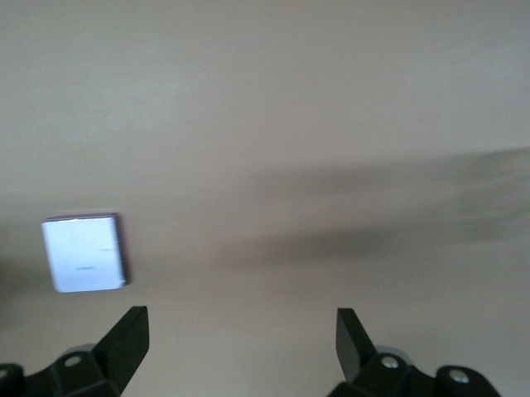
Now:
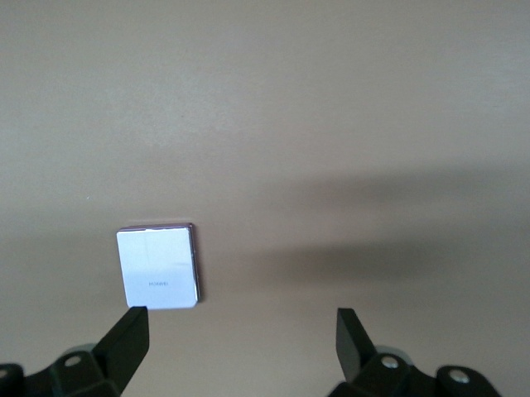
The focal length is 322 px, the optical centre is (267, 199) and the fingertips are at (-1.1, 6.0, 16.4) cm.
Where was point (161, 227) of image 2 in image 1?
[86, 217]
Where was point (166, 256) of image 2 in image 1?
[92, 243]
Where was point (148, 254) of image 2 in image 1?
[74, 241]
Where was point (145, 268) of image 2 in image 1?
[71, 254]
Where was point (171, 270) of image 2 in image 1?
[96, 255]
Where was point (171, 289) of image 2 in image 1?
[97, 273]
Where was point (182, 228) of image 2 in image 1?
[107, 218]
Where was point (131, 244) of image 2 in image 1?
[57, 233]
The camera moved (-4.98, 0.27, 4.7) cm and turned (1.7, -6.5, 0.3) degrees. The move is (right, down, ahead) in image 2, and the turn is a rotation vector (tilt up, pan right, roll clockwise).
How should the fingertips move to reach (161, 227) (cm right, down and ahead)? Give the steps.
Same point in image 1: (86, 217)
Lens distortion: small
Without the rotation = (86, 217) rotated by (-1.7, 6.5, -0.3) degrees = (131, 226)
Parallax in x = 131 - 161 = -30 px
Pixels from centre = 131 - 267 = -136 px
Depth = (focal length * move right - pixels from centre * move ahead) / parallax = (322 * (-4.98) - (-136) * 4.7) / (-30) = (-1603.56 - (-639.2)) / (-30) = -964.36 / (-30) = 32.1 cm
Right of the camera = (x - centre x) * depth / focal length = (161 - 267) * 32.1 / 322 = -10.6 cm
Down from the camera = (y - centre y) * depth / focal length = (227 - 199) * 32.1 / 322 = 2.8 cm
Offset = (right, down, depth) - fingertips = (-10.6, 2.8, 32.1) - (-1.1, 6.0, 16.4) = (-9.5, -3.2, 15.7) cm
Between the fingers? no
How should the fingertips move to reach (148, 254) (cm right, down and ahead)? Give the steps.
Same point in image 1: (74, 241)
Lens distortion: small
Without the rotation = (74, 241) rotated by (-1.7, 6.5, -0.3) degrees = (120, 249)
Parallax in x = 120 - 148 = -28 px
Pixels from centre = 120 - 267 = -147 px
Depth = (focal length * move right - pixels from centre * move ahead) / parallax = (322 * (-4.98) - (-147) * 4.7) / (-28) = (-1603.56 - (-690.9)) / (-28) = -912.66 / (-28) = 32.6 cm
Right of the camera = (x - centre x) * depth / focal length = (148 - 267) * 32.6 / 322 = -12.0 cm
Down from the camera = (y - centre y) * depth / focal length = (254 - 199) * 32.6 / 322 = 5.6 cm
Offset = (right, down, depth) - fingertips = (-12.0, 5.6, 32.6) - (-1.1, 6.0, 16.4) = (-10.9, -0.4, 16.2) cm
Between the fingers? no
